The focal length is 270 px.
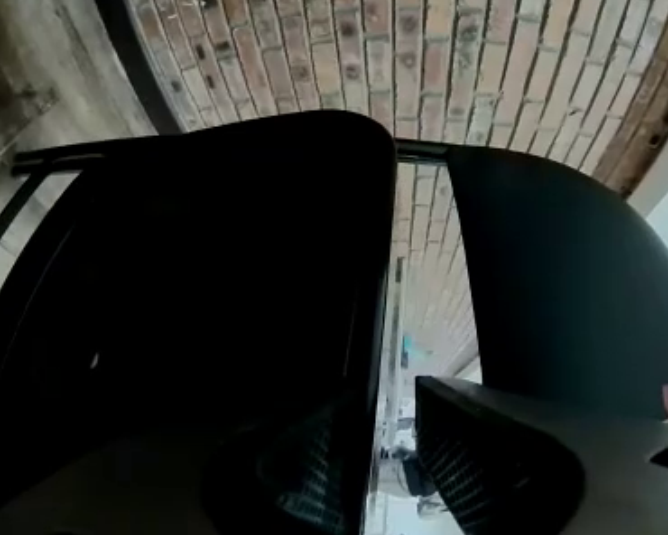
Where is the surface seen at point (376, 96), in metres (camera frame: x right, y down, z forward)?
(0.083, -0.380, 0.536)

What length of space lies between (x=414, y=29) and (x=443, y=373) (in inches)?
129.02

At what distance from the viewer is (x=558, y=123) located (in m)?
0.457

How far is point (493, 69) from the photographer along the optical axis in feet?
1.350

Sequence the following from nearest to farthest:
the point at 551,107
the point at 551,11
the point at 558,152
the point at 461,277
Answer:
the point at 551,11, the point at 551,107, the point at 558,152, the point at 461,277

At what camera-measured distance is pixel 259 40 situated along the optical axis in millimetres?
474

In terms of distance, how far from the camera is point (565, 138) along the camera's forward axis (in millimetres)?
478

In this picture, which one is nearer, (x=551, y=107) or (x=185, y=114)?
(x=551, y=107)

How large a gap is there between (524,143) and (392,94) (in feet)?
1.158

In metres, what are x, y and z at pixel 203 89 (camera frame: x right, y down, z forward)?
(-0.347, -0.435, 0.596)

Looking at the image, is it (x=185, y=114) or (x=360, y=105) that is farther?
(x=185, y=114)

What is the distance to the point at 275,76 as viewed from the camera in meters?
0.540

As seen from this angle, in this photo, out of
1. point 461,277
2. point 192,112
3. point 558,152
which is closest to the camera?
point 558,152

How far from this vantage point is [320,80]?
0.531 meters

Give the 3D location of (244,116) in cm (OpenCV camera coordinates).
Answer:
(-24.3, -38.2, 64.9)

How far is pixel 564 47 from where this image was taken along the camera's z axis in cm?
31.9

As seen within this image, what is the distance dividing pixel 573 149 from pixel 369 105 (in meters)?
0.540

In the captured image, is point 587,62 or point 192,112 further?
point 192,112

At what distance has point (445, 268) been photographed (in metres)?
1.075

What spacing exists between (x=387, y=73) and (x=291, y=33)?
0.216 metres

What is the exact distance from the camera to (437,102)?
0.509 metres

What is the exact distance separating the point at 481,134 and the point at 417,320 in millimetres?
1262

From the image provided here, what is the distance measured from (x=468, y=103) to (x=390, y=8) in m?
0.262
